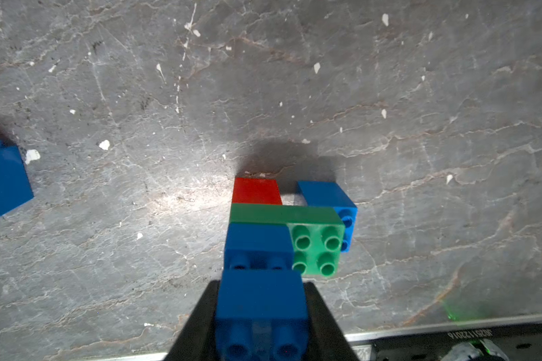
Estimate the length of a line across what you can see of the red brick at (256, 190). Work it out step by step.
Physical span ≈ 3.1 cm
Edges: (233, 190), (279, 191)
Span in the image = √((279 - 233)² + (191 - 190)²) = 46 px
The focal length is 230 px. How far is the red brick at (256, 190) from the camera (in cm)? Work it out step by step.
Distance = focal length · physical span / span in the image = 230 · 3.1 / 46 = 15.5 cm
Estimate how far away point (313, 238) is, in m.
0.121
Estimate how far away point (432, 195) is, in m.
0.188
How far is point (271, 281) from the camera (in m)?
0.082
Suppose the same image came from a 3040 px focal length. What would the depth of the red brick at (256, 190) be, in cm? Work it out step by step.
Distance = focal length · physical span / span in the image = 3040 · 3.1 / 46 = 204.9 cm
